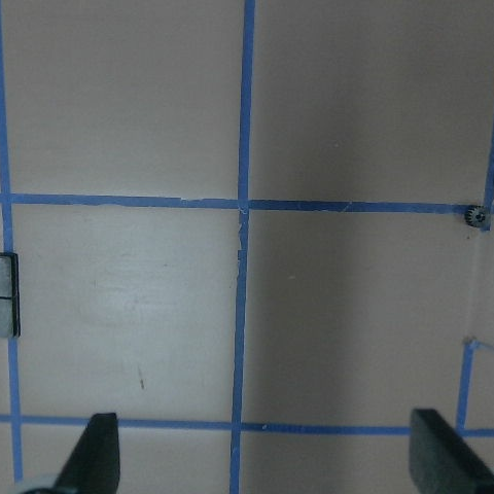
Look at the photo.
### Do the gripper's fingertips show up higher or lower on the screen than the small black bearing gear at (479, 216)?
In the shot, the gripper's fingertips appear lower than the small black bearing gear at (479, 216).

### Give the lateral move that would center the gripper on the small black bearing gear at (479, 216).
23.5 cm right, approximately.

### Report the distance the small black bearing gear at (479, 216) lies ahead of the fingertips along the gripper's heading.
31.8 cm or so.

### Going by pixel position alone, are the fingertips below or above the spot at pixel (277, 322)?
In the image, the fingertips are below the spot at pixel (277, 322).

